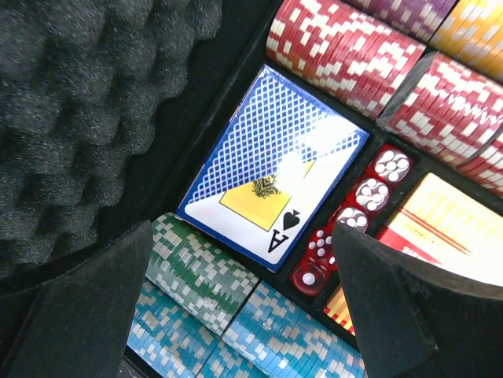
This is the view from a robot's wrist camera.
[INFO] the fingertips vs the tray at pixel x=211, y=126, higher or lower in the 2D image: lower
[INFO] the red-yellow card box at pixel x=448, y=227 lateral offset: 10 centimetres right
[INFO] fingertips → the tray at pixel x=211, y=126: 6 centimetres
